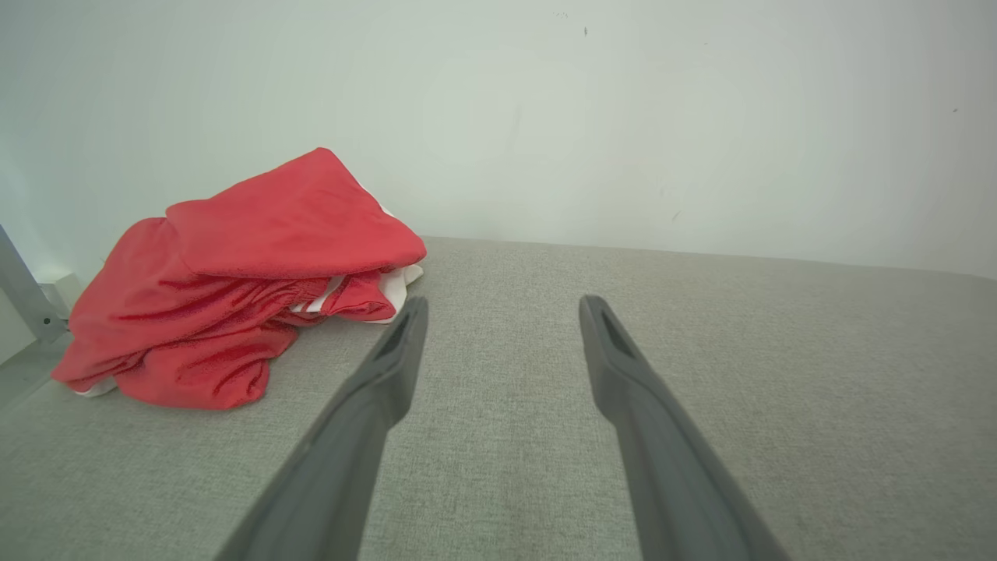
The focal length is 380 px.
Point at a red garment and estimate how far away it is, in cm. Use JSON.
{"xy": [181, 318], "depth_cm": 21.8}
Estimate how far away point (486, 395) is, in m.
0.25
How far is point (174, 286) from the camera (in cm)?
21.1
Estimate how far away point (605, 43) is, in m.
0.51
